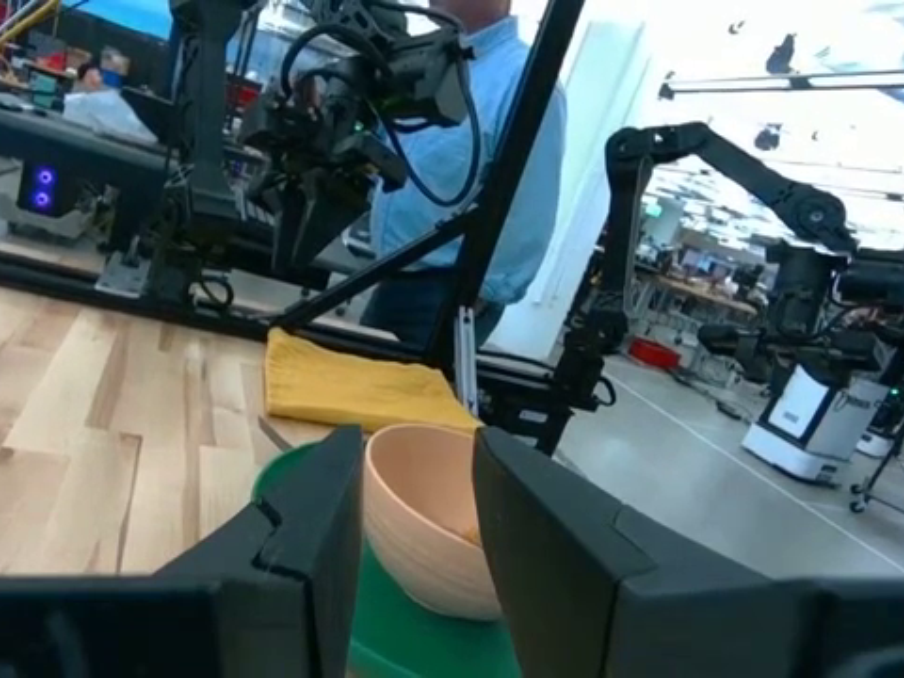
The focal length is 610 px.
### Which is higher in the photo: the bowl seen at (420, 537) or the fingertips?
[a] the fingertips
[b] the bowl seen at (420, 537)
[a] the fingertips

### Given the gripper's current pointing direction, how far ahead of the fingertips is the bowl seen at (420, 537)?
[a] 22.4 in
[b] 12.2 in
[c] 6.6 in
[c] 6.6 in

